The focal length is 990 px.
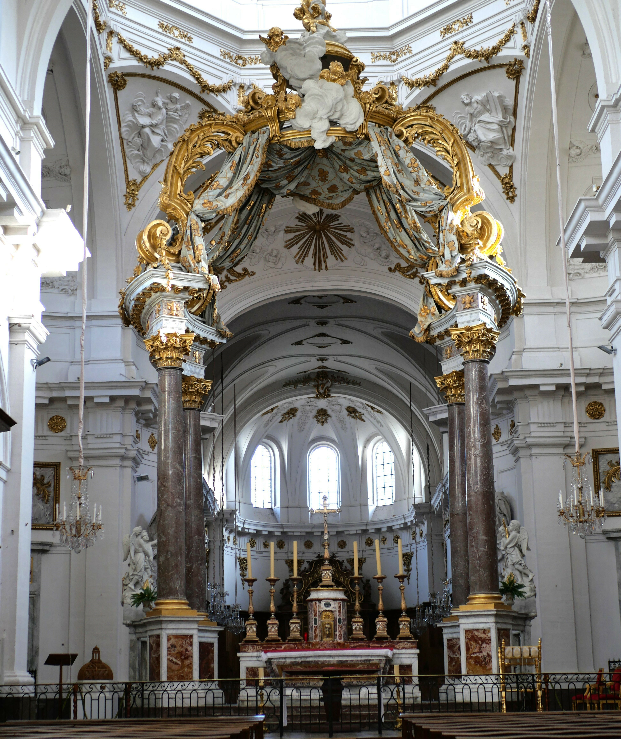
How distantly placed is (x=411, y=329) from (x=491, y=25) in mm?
8003

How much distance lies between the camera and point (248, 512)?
30.9 meters

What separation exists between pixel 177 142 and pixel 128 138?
484 centimetres

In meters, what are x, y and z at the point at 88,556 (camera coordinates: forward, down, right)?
(15.60, 2.93, -3.48)

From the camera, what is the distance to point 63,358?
16.4 m

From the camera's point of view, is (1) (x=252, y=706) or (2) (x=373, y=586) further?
(2) (x=373, y=586)

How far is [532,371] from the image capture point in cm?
1596

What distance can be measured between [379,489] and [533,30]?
19.3 metres

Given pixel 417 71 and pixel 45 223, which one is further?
pixel 417 71

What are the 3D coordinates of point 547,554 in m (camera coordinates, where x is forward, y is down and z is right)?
(15.45, 2.87, 3.68)

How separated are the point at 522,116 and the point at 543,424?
5.04 m

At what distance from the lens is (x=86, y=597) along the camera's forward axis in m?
15.5

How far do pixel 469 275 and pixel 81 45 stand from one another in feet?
22.9

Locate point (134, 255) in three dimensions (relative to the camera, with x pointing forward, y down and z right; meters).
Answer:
(17.06, -1.96, -3.02)

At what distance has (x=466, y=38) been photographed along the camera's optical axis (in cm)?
1617

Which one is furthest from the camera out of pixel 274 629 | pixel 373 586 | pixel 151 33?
pixel 373 586

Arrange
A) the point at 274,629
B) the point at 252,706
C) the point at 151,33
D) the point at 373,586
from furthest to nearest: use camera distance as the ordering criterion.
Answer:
the point at 373,586, the point at 151,33, the point at 274,629, the point at 252,706

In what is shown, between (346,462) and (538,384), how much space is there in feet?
55.6

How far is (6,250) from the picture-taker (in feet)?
34.3

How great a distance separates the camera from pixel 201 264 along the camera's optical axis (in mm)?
11859

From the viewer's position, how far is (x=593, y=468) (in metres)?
15.7

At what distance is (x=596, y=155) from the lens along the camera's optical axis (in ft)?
52.9

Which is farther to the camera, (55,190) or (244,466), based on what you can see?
(244,466)
